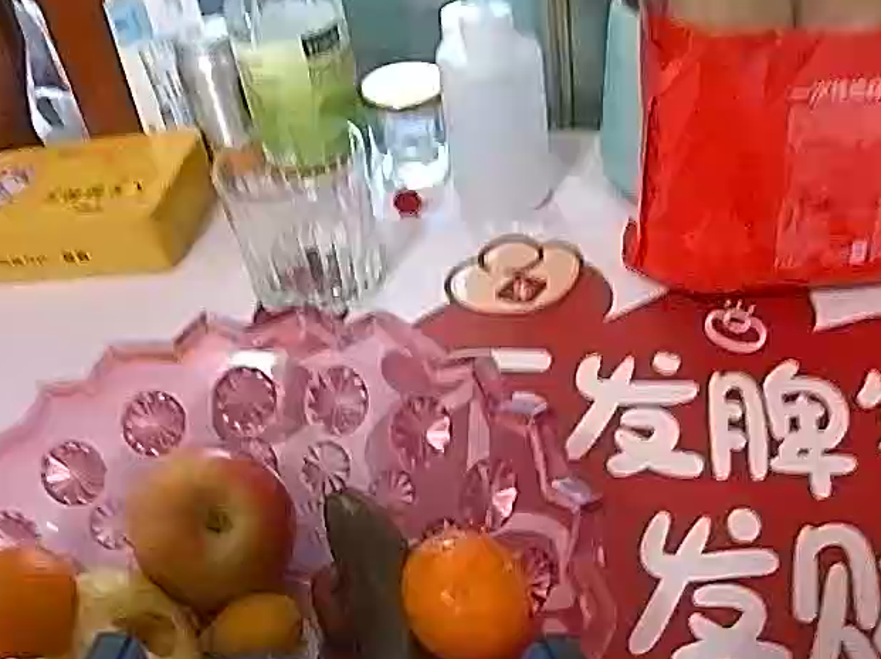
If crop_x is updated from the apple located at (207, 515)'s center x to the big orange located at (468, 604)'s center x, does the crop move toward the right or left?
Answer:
right
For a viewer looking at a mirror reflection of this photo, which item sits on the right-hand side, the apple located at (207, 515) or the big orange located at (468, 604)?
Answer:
the apple
